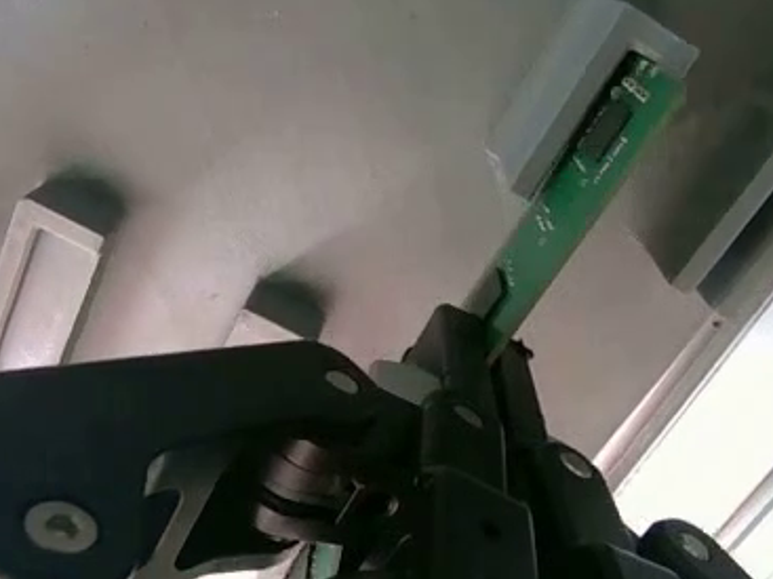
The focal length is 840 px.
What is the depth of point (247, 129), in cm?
16.4
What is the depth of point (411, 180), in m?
0.168
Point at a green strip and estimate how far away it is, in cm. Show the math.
Pixel: (592, 171)
Endpoints: (486, 318), (660, 72)
Apparent size = √((660 - 486)² + (318 - 72)²) = 301 px
True size ≈ 5.2 cm
Distance = focal length · true size / apparent size = 840 · 5.2 / 301 = 14.5 cm
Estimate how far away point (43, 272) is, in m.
0.170
